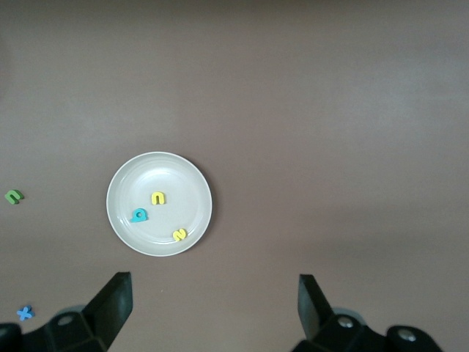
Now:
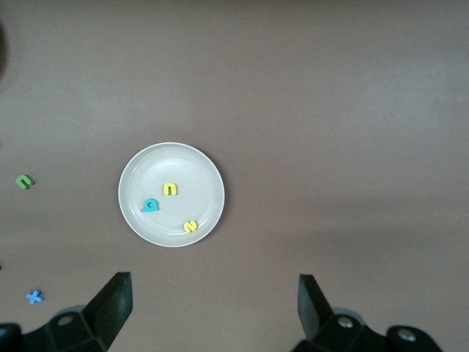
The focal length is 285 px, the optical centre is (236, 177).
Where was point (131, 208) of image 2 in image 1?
[120, 219]
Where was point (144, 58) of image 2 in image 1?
[129, 71]
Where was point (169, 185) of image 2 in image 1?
[157, 195]
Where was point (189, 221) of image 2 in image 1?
[178, 230]
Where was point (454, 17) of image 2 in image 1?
[428, 21]
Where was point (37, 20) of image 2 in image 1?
[24, 39]
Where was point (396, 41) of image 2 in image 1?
[373, 45]
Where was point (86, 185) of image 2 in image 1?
[75, 197]
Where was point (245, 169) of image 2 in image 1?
[232, 175]
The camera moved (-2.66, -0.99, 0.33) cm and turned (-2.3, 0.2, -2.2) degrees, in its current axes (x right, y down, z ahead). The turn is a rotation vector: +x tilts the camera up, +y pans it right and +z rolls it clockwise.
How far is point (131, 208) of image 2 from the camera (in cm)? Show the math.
Match in image 1: (120, 219)
Lens distortion: small
Without the rotation = (120, 219) rotated by (2.3, -0.2, 2.2) degrees = (118, 203)
Disparity in x = 118 - 131 = -13 px
Pixels from centre = 118 - 236 = -118 px
Depth = (focal length · move right - pixels from centre · move ahead) / disparity = (285 · (-2.66) - (-118) · 0.33) / (-13) = (-758.1 - (-38.94)) / (-13) = -719.16 / (-13) = 55.3 cm
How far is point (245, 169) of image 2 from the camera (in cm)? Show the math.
Match in image 1: (232, 175)
Lens distortion: small
Without the rotation = (232, 175) rotated by (2.3, -0.2, 2.2) degrees = (231, 163)
Disparity in x = 231 - 245 = -14 px
Pixels from centre = 231 - 236 = -5 px
Depth = (focal length · move right - pixels from centre · move ahead) / disparity = (285 · (-2.66) - (-5) · 0.33) / (-14) = (-758.1 - (-1.65)) / (-14) = -756.45 / (-14) = 54.0 cm
